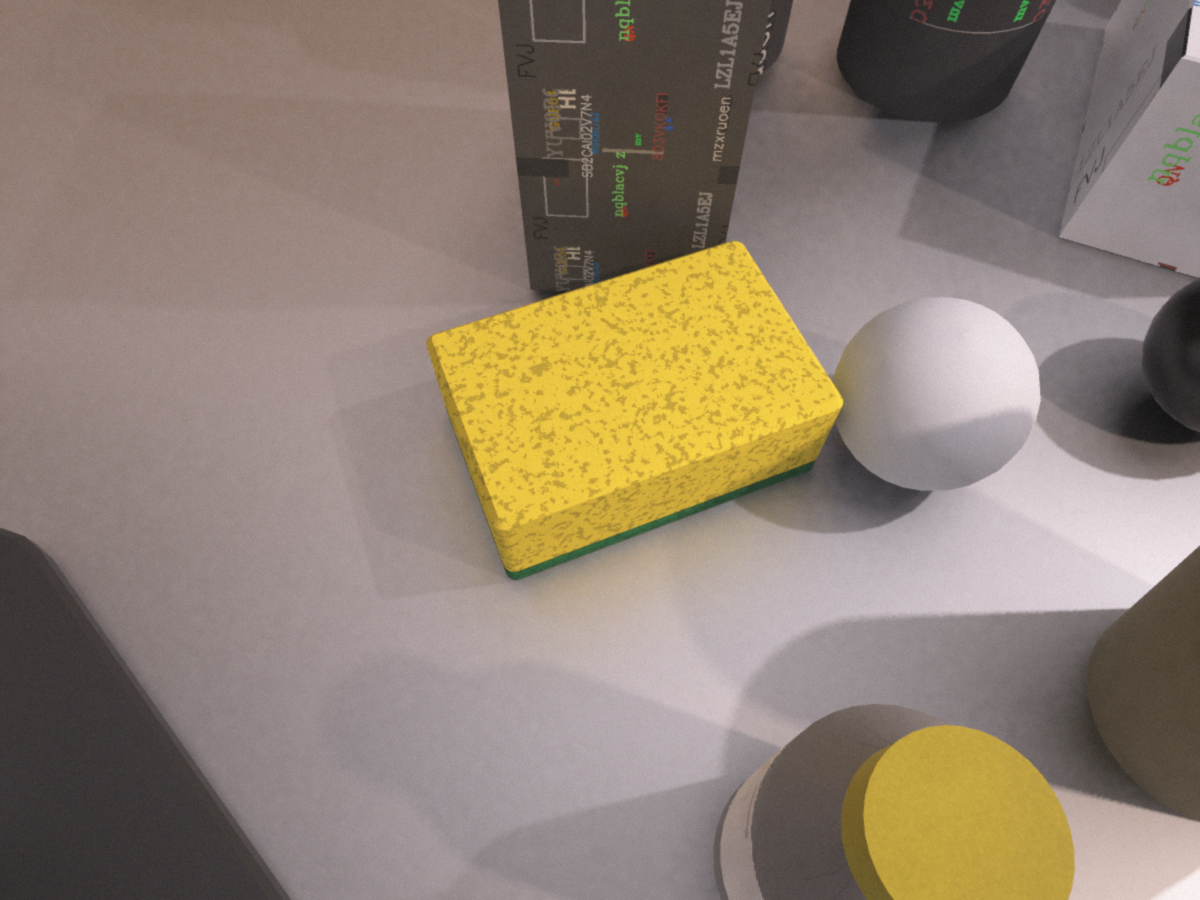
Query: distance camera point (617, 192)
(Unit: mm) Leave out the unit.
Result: 255
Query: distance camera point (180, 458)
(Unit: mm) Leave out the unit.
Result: 265
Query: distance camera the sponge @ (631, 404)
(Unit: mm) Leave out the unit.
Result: 228
